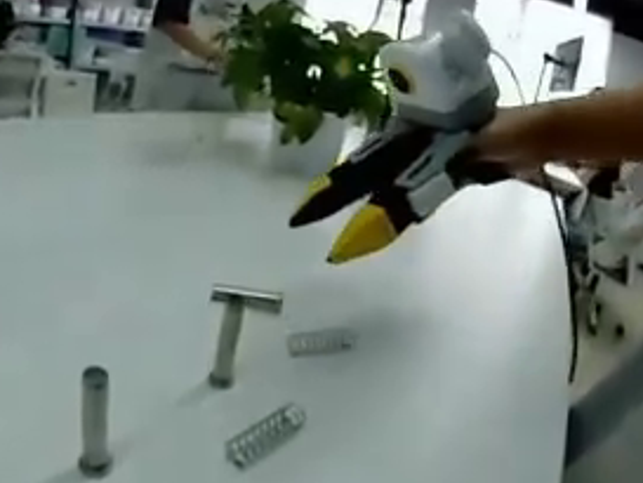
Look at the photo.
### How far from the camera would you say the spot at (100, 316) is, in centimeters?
33.1 cm

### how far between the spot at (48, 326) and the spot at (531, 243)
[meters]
0.793 m

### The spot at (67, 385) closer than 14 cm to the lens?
No

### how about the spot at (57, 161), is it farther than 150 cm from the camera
No

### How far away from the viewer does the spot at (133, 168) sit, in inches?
29.2 in

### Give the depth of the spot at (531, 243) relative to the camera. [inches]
33.5 in

